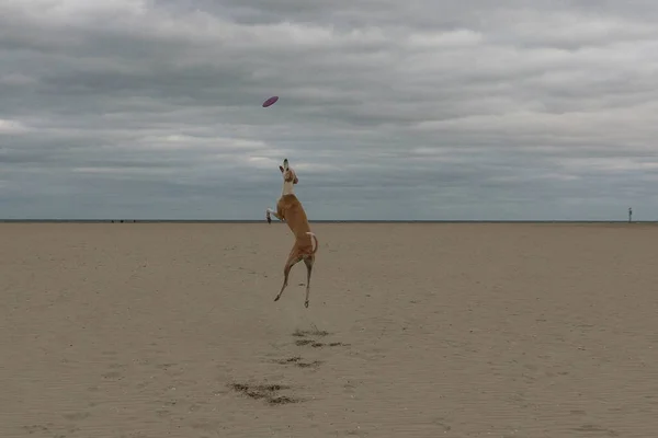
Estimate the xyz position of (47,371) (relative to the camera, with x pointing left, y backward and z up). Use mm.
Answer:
(5025, -12820, -2733)

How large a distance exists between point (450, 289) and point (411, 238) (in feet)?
138

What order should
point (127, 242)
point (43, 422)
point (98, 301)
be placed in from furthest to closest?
1. point (127, 242)
2. point (98, 301)
3. point (43, 422)

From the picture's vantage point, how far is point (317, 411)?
10.4 metres

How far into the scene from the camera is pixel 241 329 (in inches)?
685

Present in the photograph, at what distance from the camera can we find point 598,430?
947 cm

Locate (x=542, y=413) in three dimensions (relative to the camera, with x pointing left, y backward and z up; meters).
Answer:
(-3.06, -10.30, -2.79)

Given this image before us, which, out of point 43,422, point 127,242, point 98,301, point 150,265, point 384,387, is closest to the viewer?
point 43,422

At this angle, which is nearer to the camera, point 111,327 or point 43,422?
point 43,422

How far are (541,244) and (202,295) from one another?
35908 millimetres

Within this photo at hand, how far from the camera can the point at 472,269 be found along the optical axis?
3180 centimetres

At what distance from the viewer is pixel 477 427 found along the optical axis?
31.7ft

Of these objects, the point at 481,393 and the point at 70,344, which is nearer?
the point at 481,393

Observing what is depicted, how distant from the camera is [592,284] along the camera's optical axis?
2628 cm

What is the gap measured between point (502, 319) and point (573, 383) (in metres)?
6.65

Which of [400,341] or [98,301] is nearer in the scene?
[400,341]

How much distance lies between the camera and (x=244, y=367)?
13414mm

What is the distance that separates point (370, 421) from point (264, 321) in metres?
8.83

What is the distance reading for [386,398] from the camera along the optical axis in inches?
441

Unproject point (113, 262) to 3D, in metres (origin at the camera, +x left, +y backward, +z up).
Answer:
(10.19, -33.94, -2.05)

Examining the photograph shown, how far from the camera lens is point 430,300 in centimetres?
2211

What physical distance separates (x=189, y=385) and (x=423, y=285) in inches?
602

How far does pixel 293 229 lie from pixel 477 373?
5.34 metres
